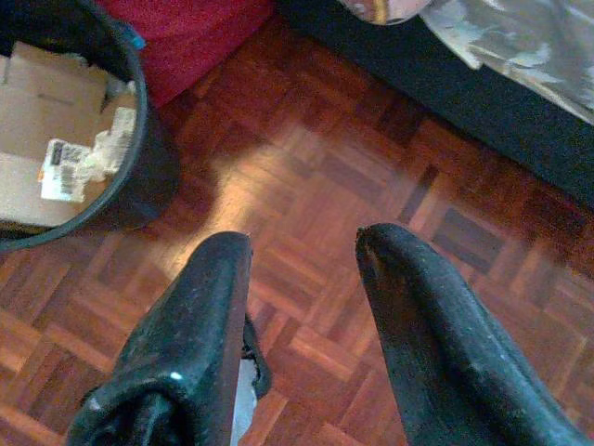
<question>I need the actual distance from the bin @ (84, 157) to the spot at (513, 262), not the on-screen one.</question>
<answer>775 mm</answer>
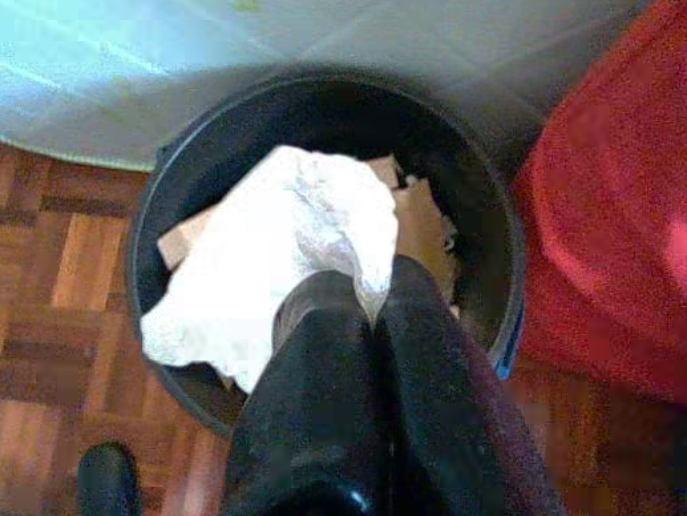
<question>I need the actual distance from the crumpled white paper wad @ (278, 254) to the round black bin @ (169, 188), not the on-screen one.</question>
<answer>352 mm</answer>
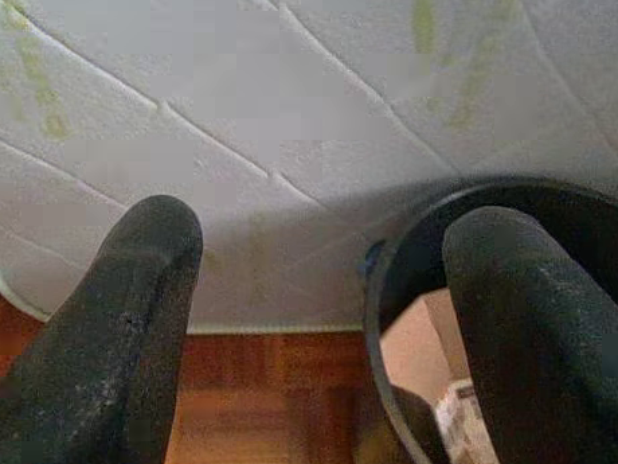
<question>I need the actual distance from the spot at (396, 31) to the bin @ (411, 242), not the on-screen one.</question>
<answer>173 mm</answer>
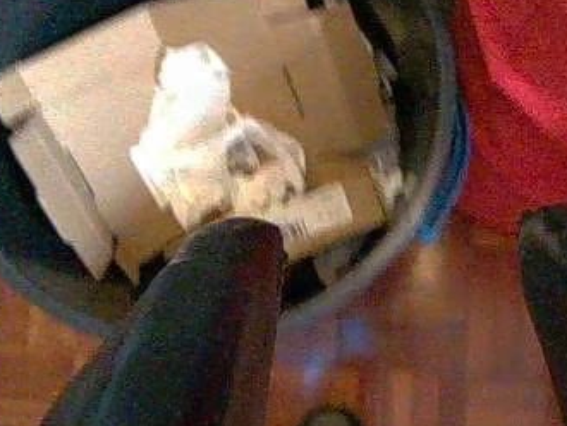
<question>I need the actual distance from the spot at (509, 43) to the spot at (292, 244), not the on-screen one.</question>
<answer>218 mm</answer>
